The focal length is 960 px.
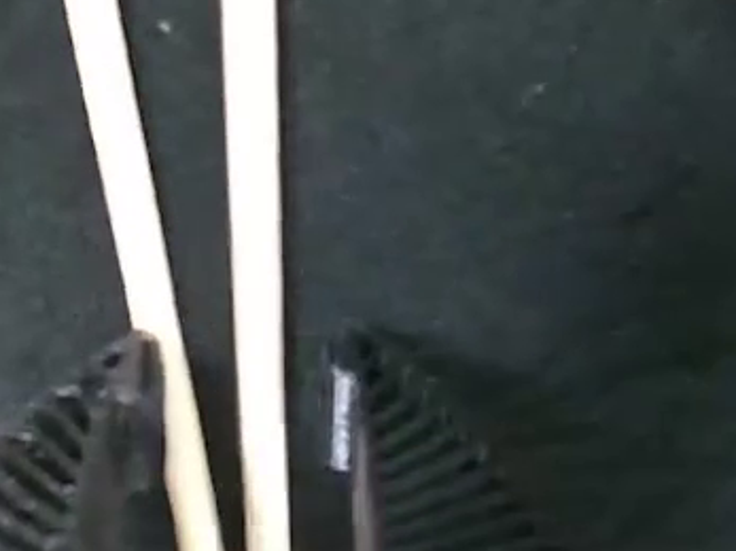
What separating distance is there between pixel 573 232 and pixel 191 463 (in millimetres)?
58

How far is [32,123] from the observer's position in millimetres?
109

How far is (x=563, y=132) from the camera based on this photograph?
0.124 metres

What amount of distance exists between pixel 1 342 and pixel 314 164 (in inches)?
1.77

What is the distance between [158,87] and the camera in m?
0.111

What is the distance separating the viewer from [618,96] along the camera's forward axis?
12.4 cm

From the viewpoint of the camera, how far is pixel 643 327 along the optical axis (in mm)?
134

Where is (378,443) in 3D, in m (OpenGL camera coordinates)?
(0.001, -0.018, -0.107)

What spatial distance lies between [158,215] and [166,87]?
0.016 metres

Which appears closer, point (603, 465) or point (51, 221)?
point (51, 221)

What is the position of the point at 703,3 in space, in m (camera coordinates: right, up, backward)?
(0.040, 0.033, -0.123)

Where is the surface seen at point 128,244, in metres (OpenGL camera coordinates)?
(-0.029, 0.004, -0.115)

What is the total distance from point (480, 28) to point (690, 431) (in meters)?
0.063

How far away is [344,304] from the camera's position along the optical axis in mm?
124

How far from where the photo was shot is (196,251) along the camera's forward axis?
4.64 inches

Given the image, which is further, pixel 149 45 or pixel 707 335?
pixel 707 335

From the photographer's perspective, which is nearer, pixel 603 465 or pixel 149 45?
pixel 149 45

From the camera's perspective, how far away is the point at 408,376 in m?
0.115

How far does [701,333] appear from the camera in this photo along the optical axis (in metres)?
0.136

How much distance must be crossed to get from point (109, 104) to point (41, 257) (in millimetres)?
21
